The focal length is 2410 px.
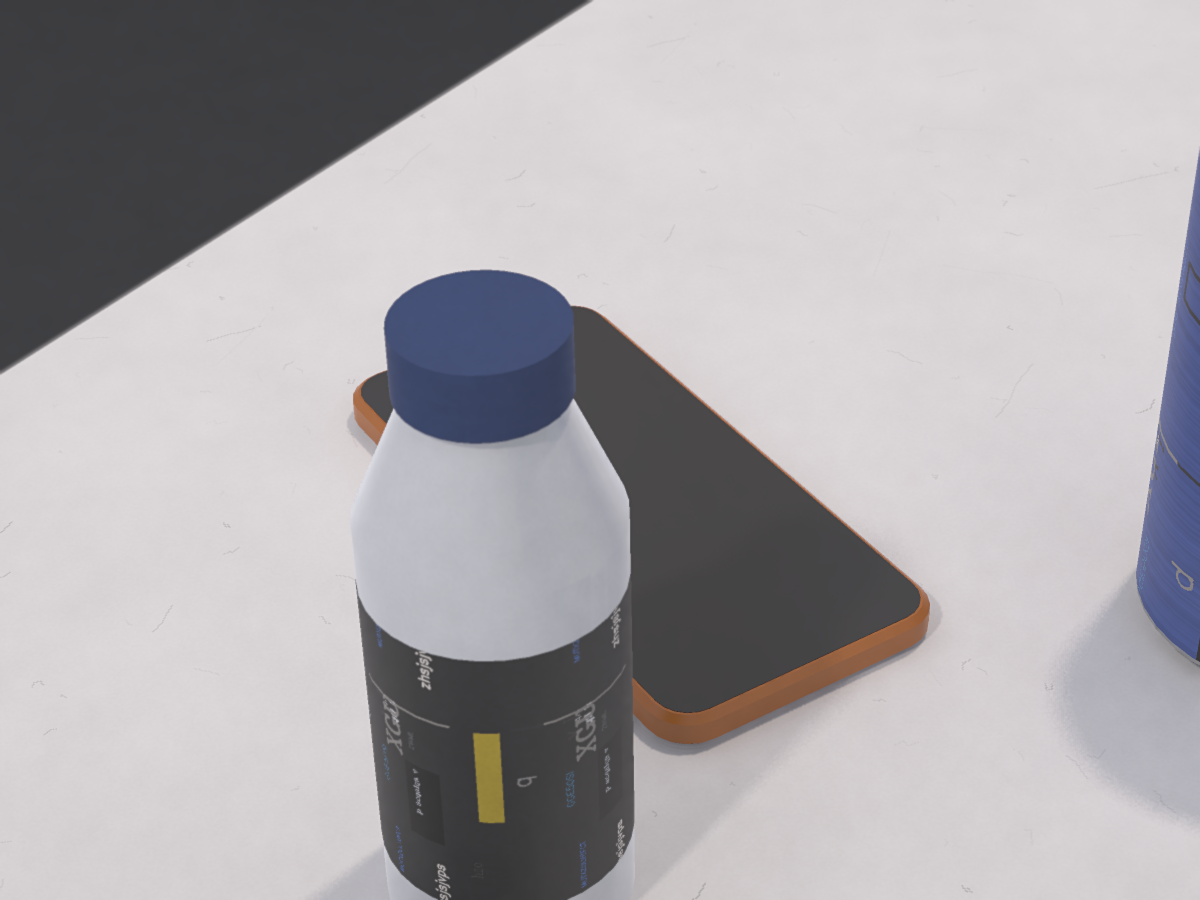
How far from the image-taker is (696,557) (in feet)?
1.696

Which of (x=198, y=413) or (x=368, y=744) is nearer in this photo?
(x=368, y=744)

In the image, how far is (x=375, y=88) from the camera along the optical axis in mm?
2651

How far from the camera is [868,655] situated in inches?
19.53

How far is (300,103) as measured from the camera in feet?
8.619

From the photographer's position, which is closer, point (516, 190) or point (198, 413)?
point (198, 413)

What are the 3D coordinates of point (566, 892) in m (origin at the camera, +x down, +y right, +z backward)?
(0.079, -0.006, -0.429)

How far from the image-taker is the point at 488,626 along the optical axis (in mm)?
388

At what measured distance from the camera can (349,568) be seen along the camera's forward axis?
529 mm

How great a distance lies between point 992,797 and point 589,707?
0.338 feet

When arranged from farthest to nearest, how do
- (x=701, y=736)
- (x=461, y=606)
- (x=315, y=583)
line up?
(x=315, y=583), (x=701, y=736), (x=461, y=606)

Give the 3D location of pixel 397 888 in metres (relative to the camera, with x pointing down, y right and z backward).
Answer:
(0.080, -0.037, -0.441)

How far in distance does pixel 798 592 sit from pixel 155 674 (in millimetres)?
135

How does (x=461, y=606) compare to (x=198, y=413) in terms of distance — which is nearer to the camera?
(x=461, y=606)

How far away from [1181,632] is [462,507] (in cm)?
18.2

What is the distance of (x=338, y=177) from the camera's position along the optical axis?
2.177ft

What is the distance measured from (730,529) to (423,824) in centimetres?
12.8

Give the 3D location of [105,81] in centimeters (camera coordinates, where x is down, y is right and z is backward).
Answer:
(-40.9, -54.9, -267.6)

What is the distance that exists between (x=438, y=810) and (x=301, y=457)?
0.163 m

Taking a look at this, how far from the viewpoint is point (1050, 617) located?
0.512m

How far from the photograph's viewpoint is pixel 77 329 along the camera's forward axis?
60.6 centimetres

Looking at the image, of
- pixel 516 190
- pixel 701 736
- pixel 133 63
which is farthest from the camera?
pixel 133 63

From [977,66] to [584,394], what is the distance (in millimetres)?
208
